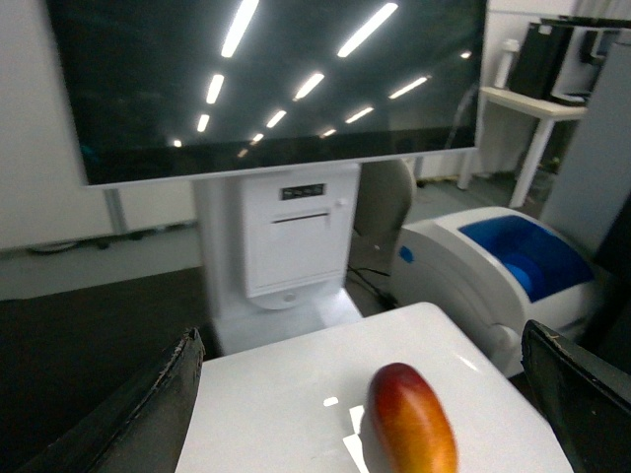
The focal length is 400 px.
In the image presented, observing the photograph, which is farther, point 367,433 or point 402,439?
point 367,433

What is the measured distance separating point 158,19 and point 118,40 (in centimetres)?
3.1

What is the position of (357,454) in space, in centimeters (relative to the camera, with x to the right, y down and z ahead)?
(2.8, 18.5, 34.5)

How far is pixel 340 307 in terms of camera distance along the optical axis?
1.694 feet

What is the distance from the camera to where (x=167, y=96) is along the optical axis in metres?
0.286

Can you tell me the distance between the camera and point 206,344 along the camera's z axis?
0.473 metres

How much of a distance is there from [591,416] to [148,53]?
1.015ft

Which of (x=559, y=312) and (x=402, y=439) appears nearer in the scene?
(x=402, y=439)

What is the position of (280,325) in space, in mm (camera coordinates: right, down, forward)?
(-55, 99, 483)

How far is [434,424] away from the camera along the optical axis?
31.3 centimetres

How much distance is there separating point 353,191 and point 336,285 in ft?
0.481

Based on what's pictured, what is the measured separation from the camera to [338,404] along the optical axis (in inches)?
15.11

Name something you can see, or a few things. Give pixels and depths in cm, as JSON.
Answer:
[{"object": "mango", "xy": [412, 425], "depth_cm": 31.1}]

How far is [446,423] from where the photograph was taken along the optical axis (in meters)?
0.319

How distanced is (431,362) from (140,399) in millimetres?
402

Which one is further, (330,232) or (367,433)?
(330,232)

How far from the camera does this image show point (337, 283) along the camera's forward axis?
0.523m

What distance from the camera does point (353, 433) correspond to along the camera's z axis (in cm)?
36.1
